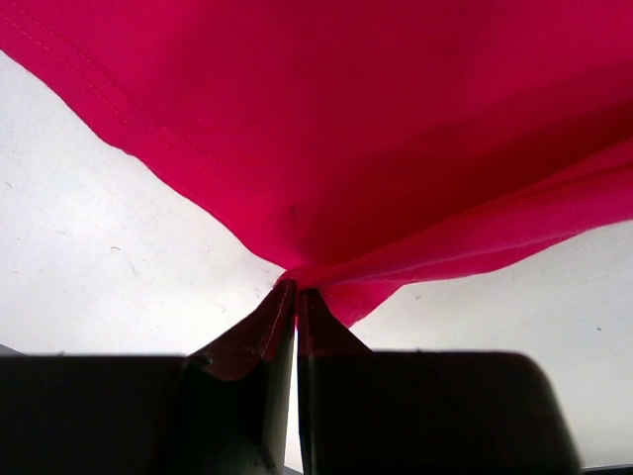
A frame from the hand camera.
Which one's nearer, the surface at x=221, y=71 or the surface at x=362, y=239?
Answer: the surface at x=221, y=71
So how far is the surface at x=362, y=239 from the surface at x=185, y=56? Report lengths in millimeters. Don't use digits.
Answer: ninety-six millimetres
Need to know if the surface at x=390, y=240 is further from the camera than the surface at x=543, y=131. Reply YES or NO.
Answer: YES
How far does the surface at x=458, y=405 lie from the point of view of this shot? Report lengths in millimeters. Don't use digits.
Answer: thirty-three millimetres
